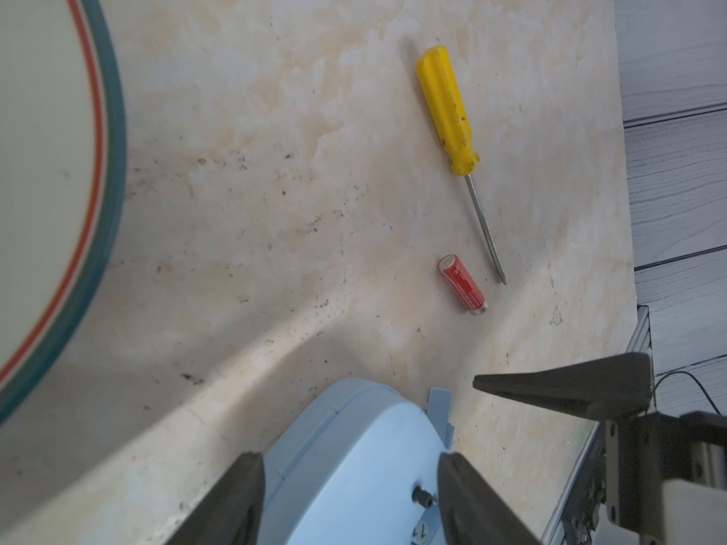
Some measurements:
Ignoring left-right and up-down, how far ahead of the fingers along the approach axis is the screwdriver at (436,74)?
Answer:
14 centimetres.
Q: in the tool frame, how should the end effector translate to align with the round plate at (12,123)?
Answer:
Left 8 centimetres / up 9 centimetres.
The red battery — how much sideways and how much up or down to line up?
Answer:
Right 7 centimetres / up 2 centimetres.
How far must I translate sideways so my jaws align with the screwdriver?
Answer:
Right 5 centimetres.
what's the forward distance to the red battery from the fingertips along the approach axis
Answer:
11 centimetres.
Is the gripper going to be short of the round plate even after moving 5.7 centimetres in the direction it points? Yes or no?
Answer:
No.
